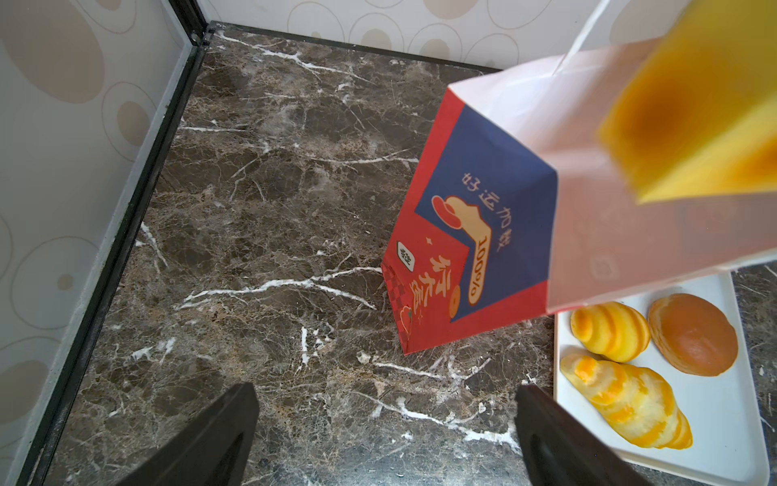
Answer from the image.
Which direction, left or right, aligns the end effector with the croissant at 629,393?

Right.

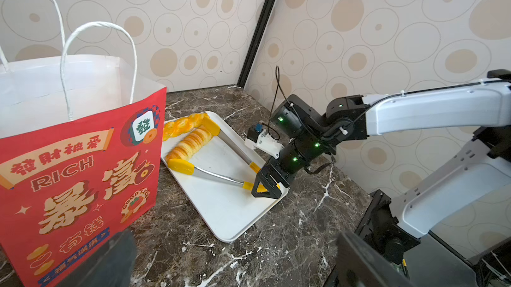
Which direction, left or right, aligns the end effector with the white tray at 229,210?

Left.

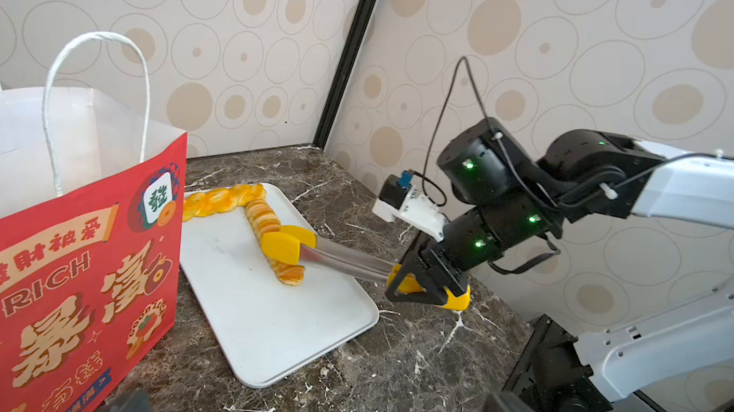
Which direction, left or right, aligns the end effector with the white tray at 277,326?

Left.

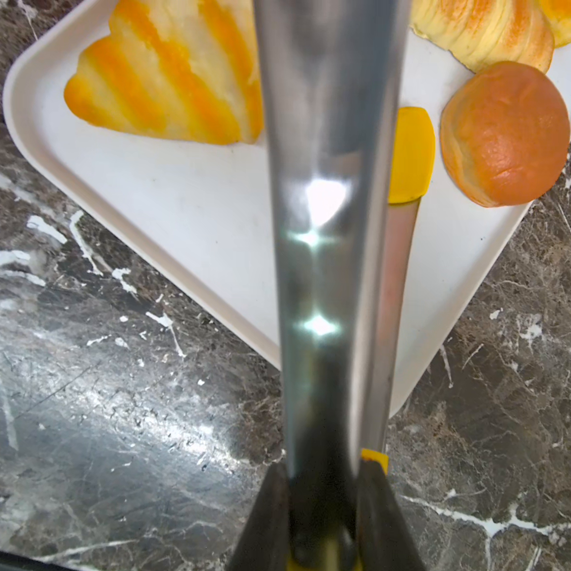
Which direction, left or right, aligns the end effector with the white tray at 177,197?

Left.

